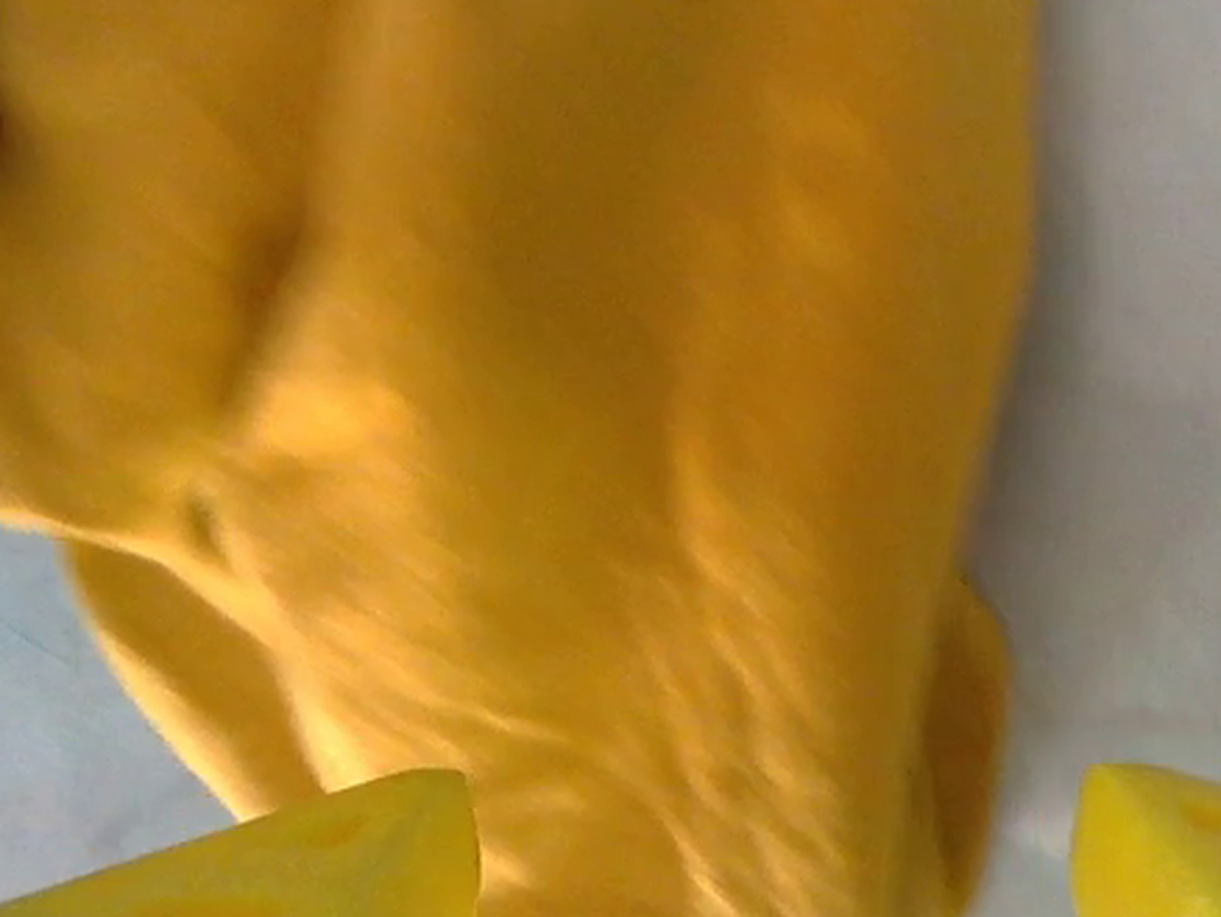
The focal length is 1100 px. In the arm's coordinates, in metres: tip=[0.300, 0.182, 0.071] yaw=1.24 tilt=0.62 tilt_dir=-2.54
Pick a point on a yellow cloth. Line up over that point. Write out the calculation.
Yellow cloth: at (478, 246)
Where the gripper would land: (907, 708)
Offset right in the image ≈ -0.030 m
Offset up in the image ≈ 0.049 m
Image right, in the arm's axes = (cos(yaw), sin(yaw)) = (cos(1.24), sin(1.24)) = (0.325, 0.946)
Image up, in the arm's axes = (-sin(yaw), cos(yaw)) = (-0.946, 0.325)
Move = offset right · image right + offset up · image up = -0.030 · (0.325, 0.946) + 0.049 · (-0.946, 0.325) = (-0.056, -0.012) m
New position = tip + move = (0.300, 0.182) + (-0.056, -0.012) = (0.244, 0.170) m
Length of the move = √((-0.056)² + (-0.012)²) = 0.057 m
Lined up before the move (within 0.02 m)? 0.057 ≥ 0.02, so no
